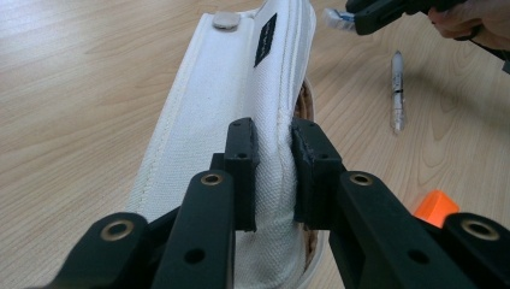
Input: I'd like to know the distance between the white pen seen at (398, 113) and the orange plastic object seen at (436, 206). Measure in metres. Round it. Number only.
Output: 0.11
